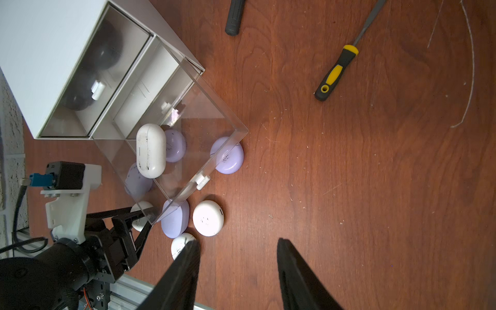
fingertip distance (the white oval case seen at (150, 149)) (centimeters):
17.4
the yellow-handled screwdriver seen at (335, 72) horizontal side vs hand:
right
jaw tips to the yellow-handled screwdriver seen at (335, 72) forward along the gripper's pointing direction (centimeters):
15.2
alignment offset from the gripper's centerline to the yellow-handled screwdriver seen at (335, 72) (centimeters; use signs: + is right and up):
(10.7, 7.5)
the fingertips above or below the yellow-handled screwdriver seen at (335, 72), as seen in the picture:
below
